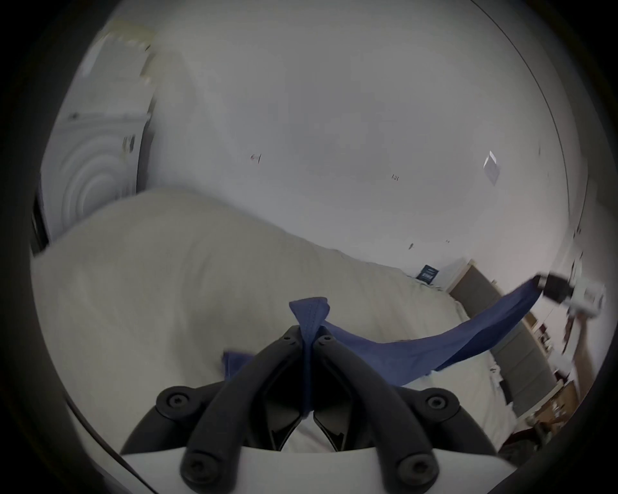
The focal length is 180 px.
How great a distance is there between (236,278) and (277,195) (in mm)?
489

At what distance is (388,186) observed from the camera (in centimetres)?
81.8

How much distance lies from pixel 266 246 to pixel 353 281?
0.371m

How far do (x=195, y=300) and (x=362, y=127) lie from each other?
0.873 metres

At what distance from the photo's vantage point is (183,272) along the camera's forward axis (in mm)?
378

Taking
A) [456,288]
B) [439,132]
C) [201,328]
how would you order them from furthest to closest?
[456,288]
[439,132]
[201,328]

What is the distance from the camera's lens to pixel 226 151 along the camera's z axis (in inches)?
27.69

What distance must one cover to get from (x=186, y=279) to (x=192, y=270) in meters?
0.033

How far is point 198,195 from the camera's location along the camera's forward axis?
0.730 meters

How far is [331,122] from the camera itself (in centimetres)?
66.4

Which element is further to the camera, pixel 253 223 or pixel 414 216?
pixel 414 216

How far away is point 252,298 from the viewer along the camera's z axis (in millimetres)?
425

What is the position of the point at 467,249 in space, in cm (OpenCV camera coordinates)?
(118.3, 1.1, 103.9)

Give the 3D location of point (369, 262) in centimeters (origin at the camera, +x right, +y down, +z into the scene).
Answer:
(32.5, 8.4, 96.4)

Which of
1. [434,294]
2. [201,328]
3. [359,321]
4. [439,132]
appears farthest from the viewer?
[434,294]

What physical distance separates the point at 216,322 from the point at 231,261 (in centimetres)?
20.7

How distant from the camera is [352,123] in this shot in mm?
666

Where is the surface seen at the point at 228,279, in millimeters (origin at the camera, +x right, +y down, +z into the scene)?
(-208, 83, 437)

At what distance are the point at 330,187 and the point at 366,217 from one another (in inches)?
9.64

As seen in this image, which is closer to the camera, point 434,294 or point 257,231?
point 257,231

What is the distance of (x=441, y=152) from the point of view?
71.7 centimetres

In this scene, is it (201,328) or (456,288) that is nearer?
(201,328)

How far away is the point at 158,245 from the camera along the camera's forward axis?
0.391 meters
